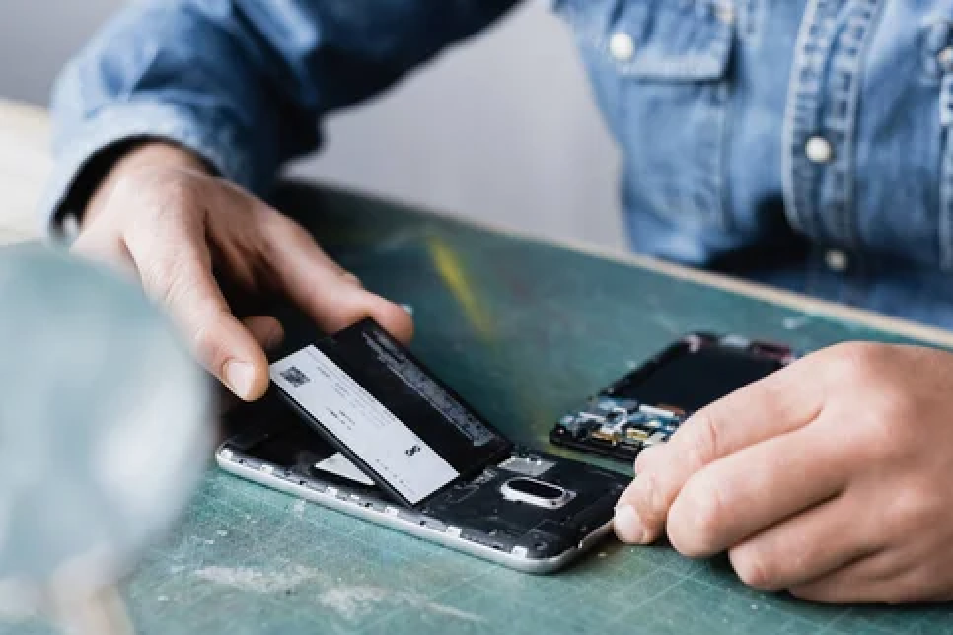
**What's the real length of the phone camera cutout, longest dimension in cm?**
2.3 cm or so.

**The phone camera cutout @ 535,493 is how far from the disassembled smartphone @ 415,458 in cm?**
Around 4.1 cm.

